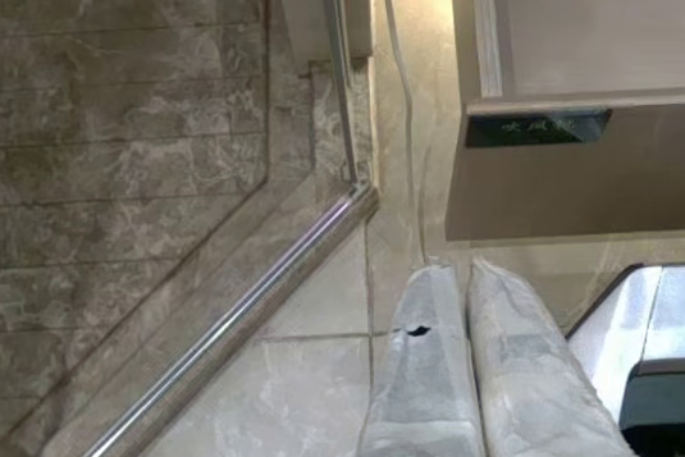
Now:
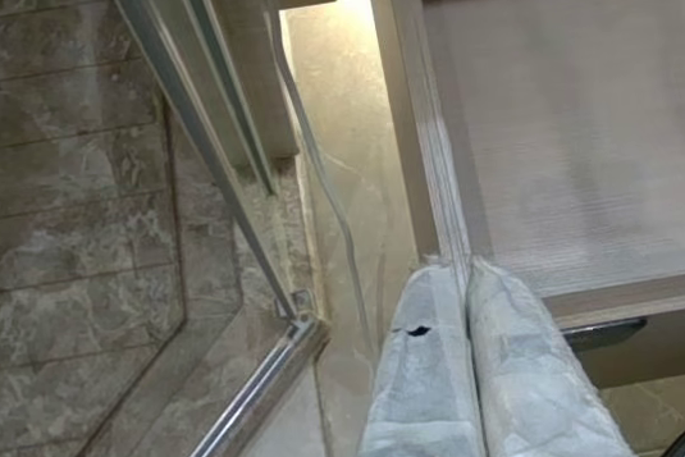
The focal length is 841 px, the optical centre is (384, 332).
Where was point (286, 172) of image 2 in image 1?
[360, 70]
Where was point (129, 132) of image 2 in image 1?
[237, 28]
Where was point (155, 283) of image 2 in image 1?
[246, 147]
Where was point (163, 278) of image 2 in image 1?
[252, 143]
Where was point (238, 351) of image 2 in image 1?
[308, 203]
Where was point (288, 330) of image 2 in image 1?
[349, 191]
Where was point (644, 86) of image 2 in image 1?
[647, 9]
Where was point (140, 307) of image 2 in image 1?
[231, 164]
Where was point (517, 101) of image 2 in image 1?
[550, 10]
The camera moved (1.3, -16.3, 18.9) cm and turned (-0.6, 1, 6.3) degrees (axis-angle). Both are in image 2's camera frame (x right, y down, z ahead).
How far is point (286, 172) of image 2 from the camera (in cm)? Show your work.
Same point in image 1: (360, 70)
Lens distortion: small
Corrected for the turn = (360, 70) rotated by (0.6, -1, -6.3) degrees = (316, 65)
Shift in y = 65 - 172 = -107 px
Pixels from centre = 65 - 332 = -267 px
Depth = (focal length * move down - pixels from centre * move ahead) / shift = (841 * (-16.3) - (-267) * 18.9) / (-107) = (-13708.3 - (-5046.3)) / (-107) = -8662 / (-107) = 81.0 cm
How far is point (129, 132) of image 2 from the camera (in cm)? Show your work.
Same point in image 1: (237, 28)
Lens distortion: small
Corrected for the turn = (237, 28) rotated by (0.6, -1, -6.3) degrees = (188, 36)
Shift in y = 36 - 132 = -96 px
Pixels from centre = 36 - 332 = -296 px
Depth = (focal length * move down - pixels from centre * move ahead) / shift = (841 * (-16.3) - (-296) * 18.9) / (-96) = (-13708.3 - (-5594.4)) / (-96) = -8113.9 / (-96) = 84.5 cm
